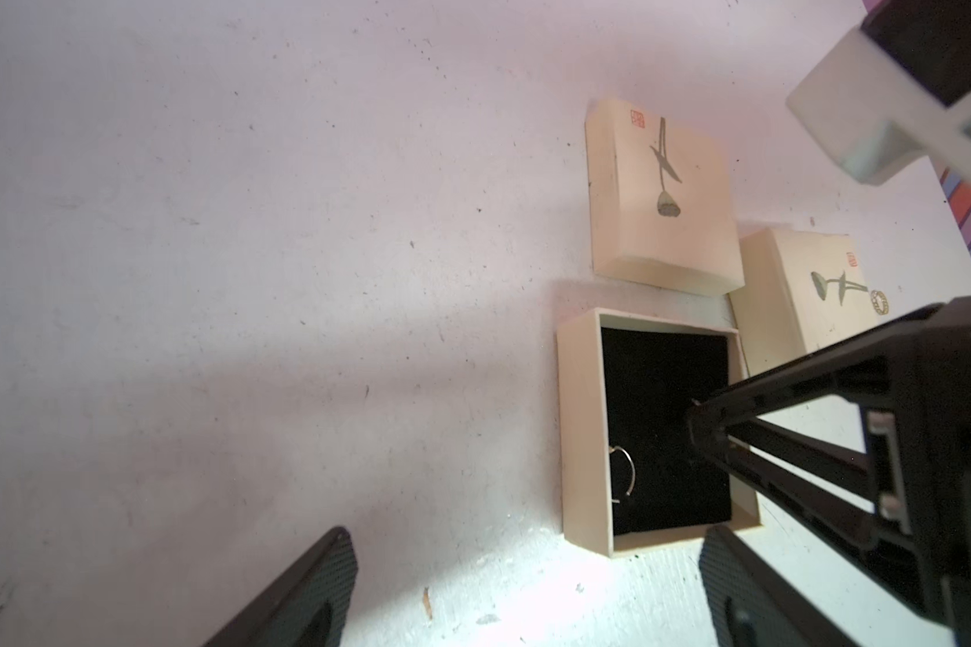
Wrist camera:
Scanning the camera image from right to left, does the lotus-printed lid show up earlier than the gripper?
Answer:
yes
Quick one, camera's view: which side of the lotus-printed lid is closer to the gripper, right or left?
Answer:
left
